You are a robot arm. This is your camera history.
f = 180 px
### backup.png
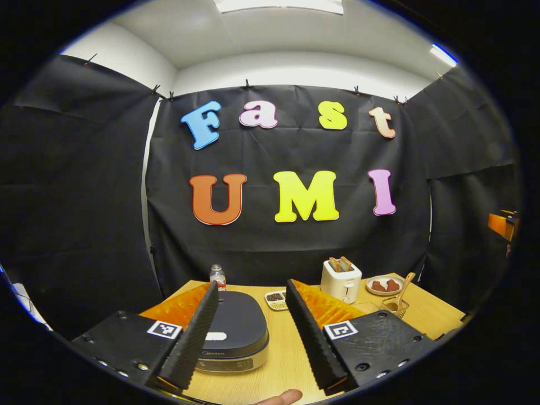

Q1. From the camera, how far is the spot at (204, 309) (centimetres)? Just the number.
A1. 9.0

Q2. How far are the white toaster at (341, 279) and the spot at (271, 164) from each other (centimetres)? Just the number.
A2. 66.2

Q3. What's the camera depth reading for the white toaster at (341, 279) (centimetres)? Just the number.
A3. 51.4

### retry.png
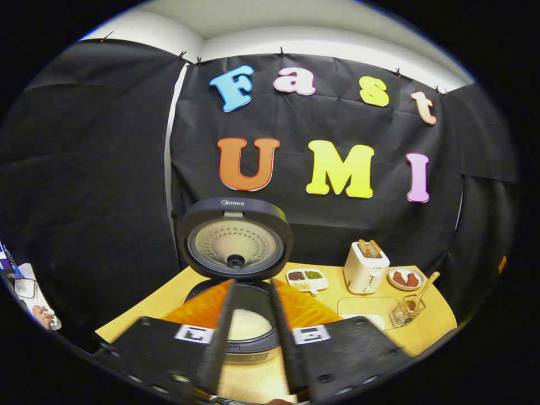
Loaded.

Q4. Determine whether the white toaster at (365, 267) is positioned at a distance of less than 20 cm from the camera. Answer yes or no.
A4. no

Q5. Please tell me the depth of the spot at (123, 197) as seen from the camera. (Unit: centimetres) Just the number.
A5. 61.6

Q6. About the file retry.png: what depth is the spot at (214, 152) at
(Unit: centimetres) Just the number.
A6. 82.7

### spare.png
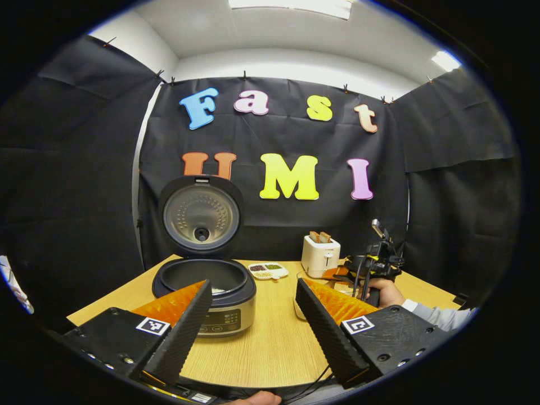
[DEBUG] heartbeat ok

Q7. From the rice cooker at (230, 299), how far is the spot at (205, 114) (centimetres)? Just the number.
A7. 106.4

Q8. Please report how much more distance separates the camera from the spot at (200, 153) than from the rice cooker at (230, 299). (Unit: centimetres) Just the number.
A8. 63.2

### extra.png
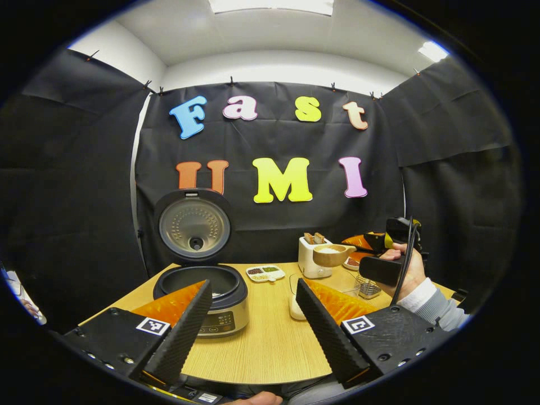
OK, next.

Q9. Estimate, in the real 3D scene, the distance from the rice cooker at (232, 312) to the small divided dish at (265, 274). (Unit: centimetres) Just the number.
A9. 42.2

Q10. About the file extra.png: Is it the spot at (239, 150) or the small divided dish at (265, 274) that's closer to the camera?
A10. small divided dish at (265, 274)

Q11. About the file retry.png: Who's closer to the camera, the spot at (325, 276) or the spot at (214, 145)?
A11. spot at (325, 276)

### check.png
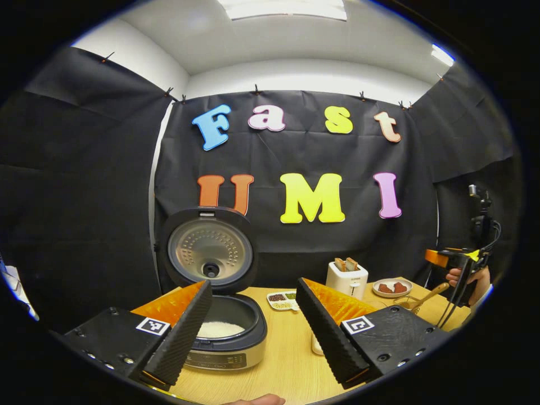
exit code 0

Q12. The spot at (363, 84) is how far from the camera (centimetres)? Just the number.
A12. 93.3

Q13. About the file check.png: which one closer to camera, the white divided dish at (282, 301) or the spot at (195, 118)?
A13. white divided dish at (282, 301)

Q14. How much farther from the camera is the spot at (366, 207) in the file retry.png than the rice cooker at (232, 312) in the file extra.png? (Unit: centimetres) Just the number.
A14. 47.5

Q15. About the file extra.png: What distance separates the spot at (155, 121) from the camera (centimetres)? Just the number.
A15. 87.5

